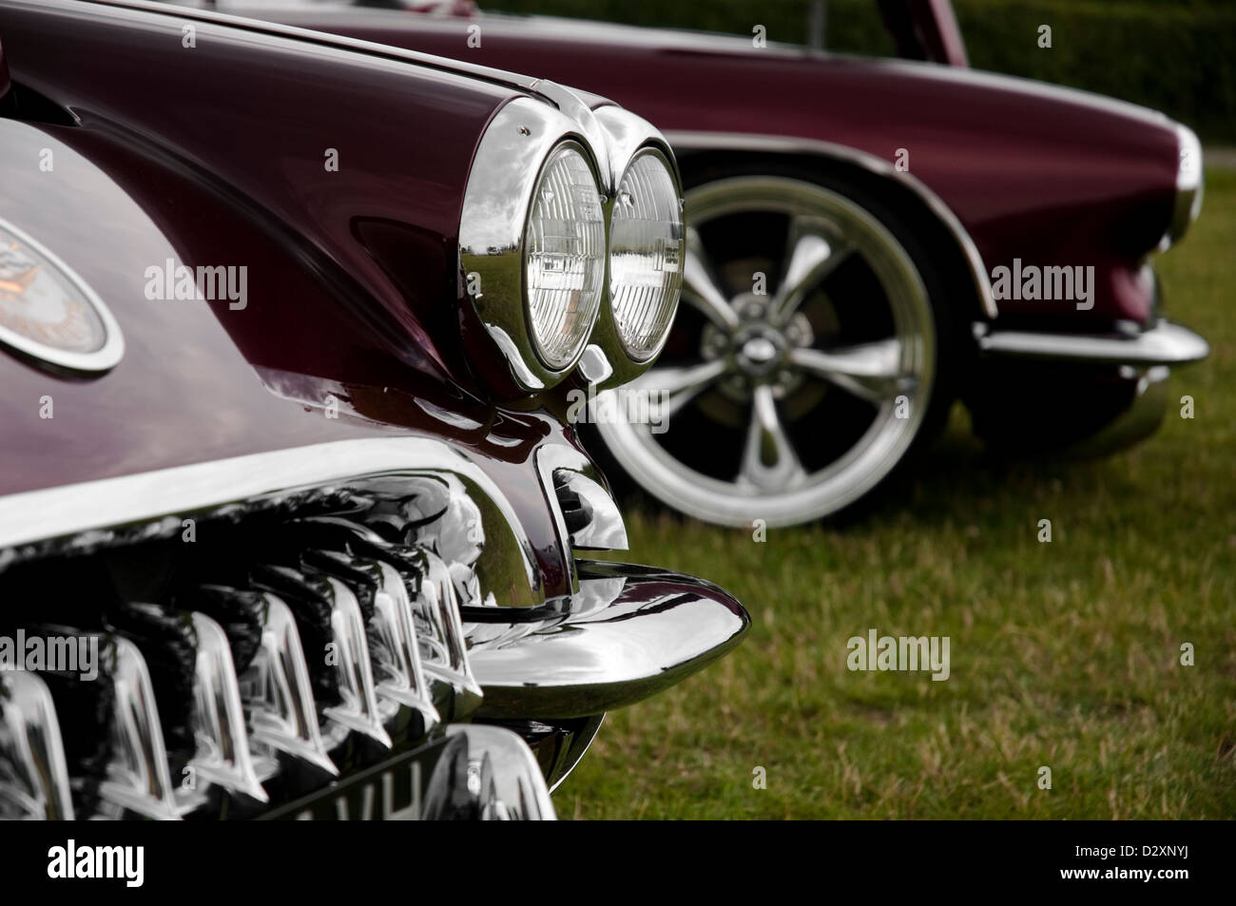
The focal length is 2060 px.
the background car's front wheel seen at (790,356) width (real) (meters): 0.4
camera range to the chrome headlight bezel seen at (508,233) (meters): 1.4
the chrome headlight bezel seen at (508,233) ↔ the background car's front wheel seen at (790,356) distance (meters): 1.0
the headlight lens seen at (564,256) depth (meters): 1.5
